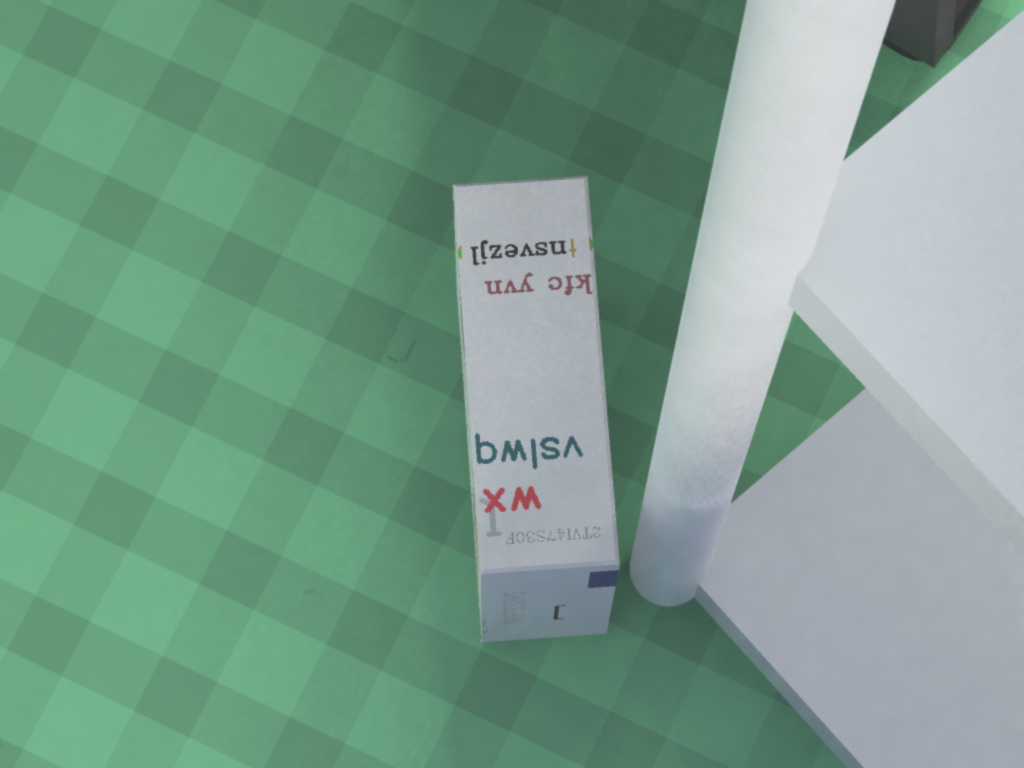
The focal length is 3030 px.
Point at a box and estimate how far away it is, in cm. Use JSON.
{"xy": [535, 408], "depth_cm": 61.9}
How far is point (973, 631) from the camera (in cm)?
66.9
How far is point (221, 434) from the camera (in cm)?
69.5
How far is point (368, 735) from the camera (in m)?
0.676
